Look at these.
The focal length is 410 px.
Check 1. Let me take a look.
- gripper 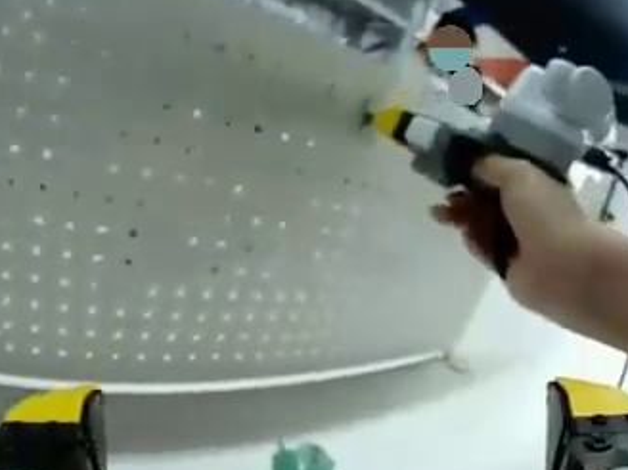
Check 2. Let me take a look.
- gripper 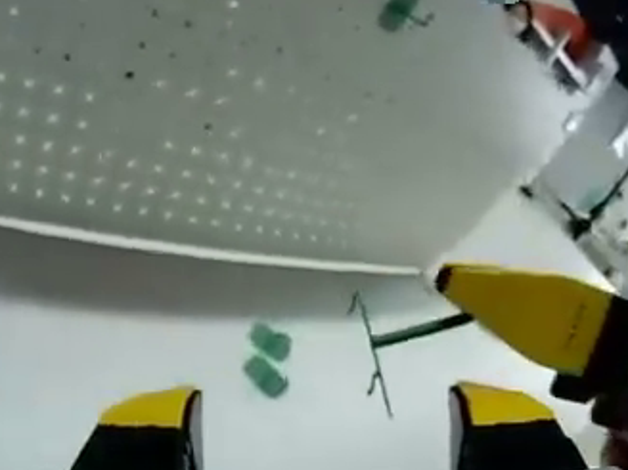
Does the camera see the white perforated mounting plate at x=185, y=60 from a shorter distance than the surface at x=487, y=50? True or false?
true
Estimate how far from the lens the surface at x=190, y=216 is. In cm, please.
It's about 39.4 cm away.
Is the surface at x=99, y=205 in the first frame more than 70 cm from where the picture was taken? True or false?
false
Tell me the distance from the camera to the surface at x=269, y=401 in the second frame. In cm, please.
Somewhere near 34.9 cm.
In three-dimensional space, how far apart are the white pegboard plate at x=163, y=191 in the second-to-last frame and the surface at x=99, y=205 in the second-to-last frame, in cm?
It's about 5.2 cm.
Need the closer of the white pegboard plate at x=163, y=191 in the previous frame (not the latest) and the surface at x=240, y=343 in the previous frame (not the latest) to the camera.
The nearer one is the white pegboard plate at x=163, y=191 in the previous frame (not the latest).
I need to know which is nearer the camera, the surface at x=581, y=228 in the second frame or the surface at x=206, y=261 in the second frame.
The surface at x=206, y=261 in the second frame.
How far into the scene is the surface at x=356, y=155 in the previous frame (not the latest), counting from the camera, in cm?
I'd say 37.4 cm.
